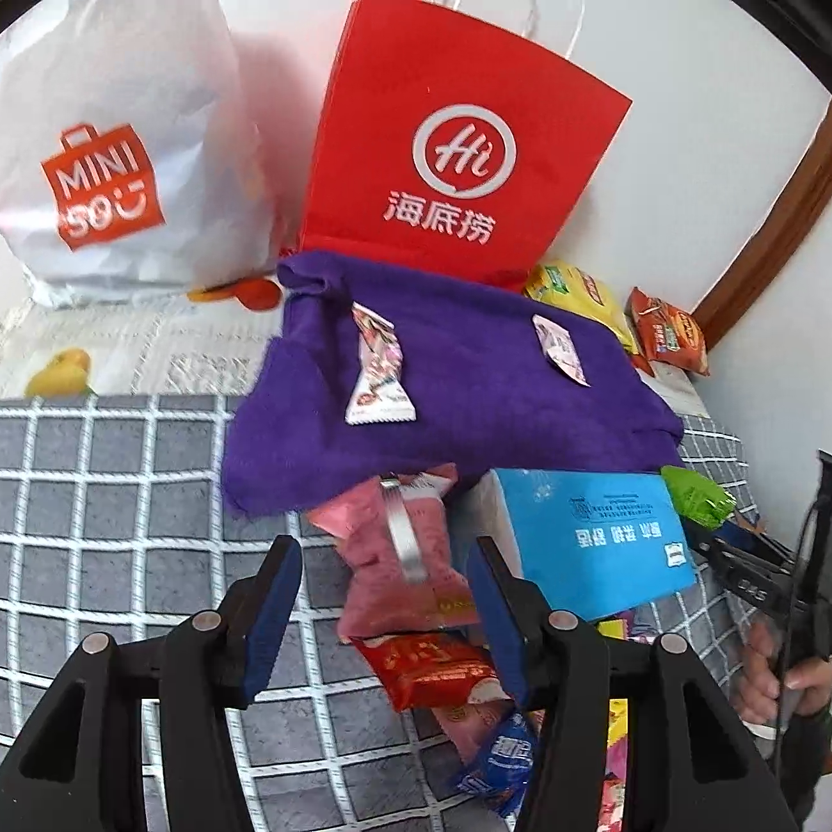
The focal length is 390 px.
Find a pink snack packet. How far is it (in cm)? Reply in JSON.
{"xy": [385, 599], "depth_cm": 16.6}
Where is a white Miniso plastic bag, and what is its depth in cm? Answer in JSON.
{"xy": [122, 183], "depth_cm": 17.8}
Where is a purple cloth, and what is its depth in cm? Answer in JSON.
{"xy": [485, 391], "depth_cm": 30.6}
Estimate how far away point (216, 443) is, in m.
0.212
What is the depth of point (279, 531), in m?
0.202
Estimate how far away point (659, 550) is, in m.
0.191
